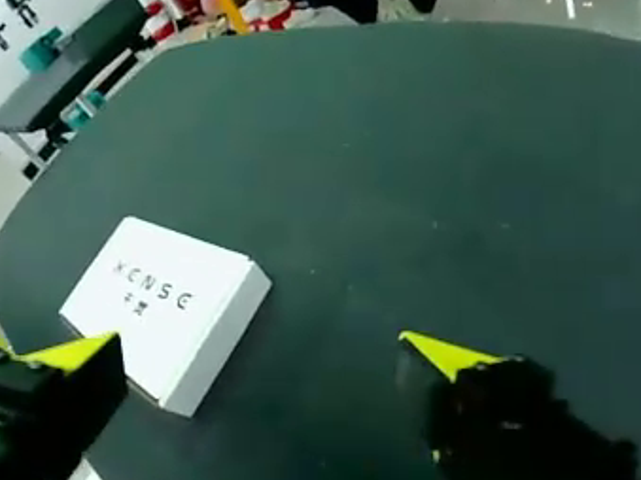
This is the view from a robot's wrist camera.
depth to pixel (x=577, y=38) ... 38 centimetres
depth to pixel (x=373, y=388) ... 27 centimetres
depth to pixel (x=173, y=14) ... 313 centimetres
